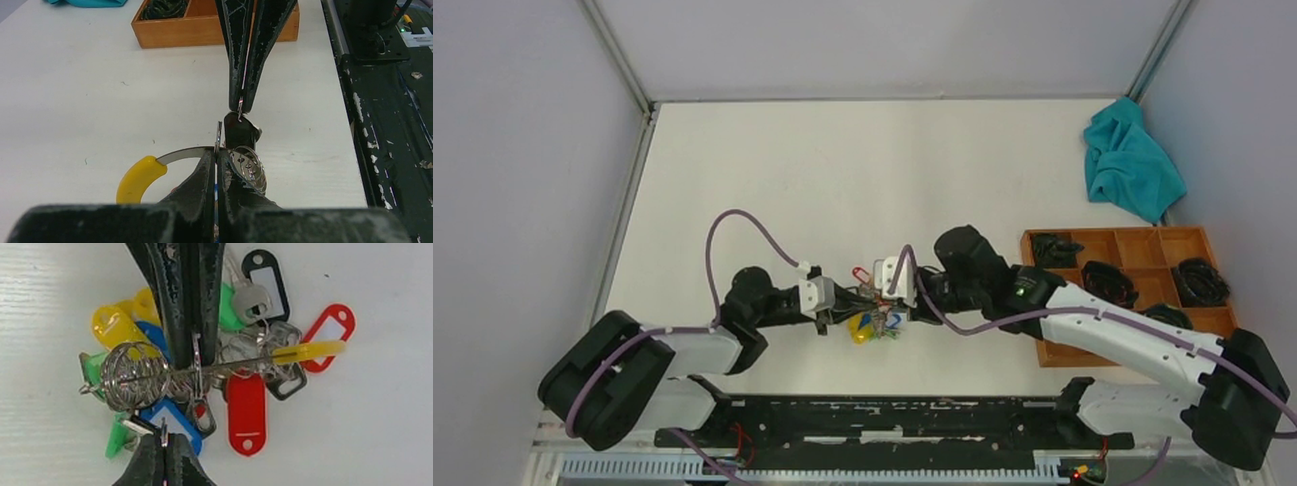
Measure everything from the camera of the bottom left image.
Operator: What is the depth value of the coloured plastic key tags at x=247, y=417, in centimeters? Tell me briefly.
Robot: The coloured plastic key tags at x=247, y=417 lies at roughly 29.2 cm from the camera.
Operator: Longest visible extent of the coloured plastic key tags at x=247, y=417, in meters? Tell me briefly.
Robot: Tip to tip, the coloured plastic key tags at x=247, y=417 measures about 0.045 m.
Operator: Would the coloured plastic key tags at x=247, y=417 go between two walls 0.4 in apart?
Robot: no
